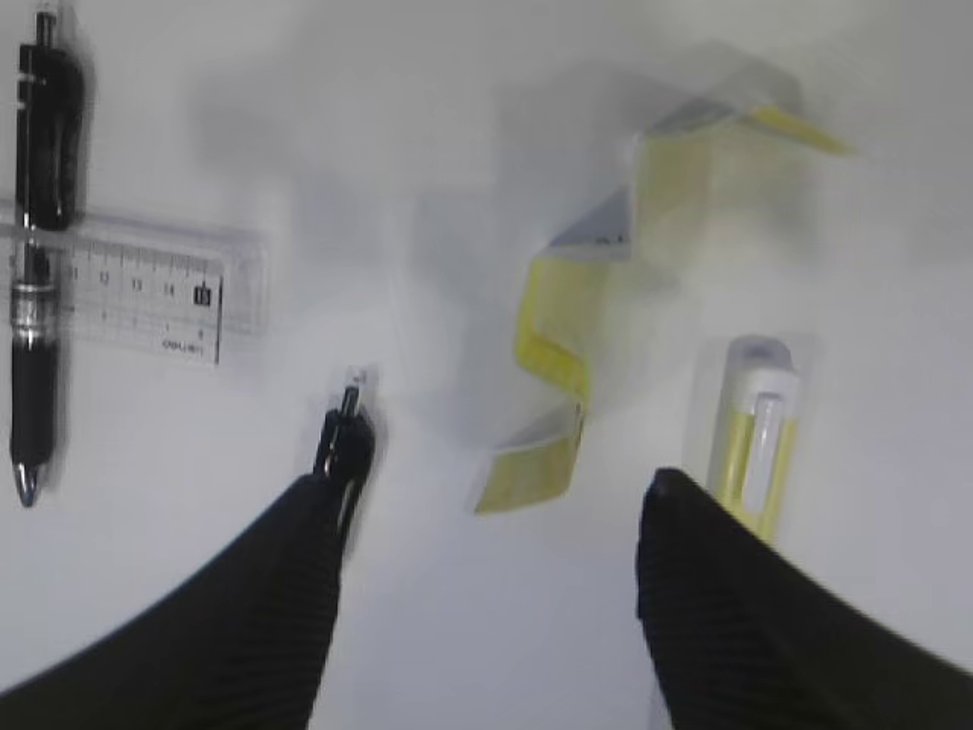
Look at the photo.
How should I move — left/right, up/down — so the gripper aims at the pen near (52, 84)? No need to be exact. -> Left 12 centimeters, then up 5 centimeters
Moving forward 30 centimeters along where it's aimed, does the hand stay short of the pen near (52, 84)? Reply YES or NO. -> NO
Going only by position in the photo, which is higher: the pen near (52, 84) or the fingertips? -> The pen near (52, 84)
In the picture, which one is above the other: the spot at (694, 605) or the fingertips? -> The fingertips
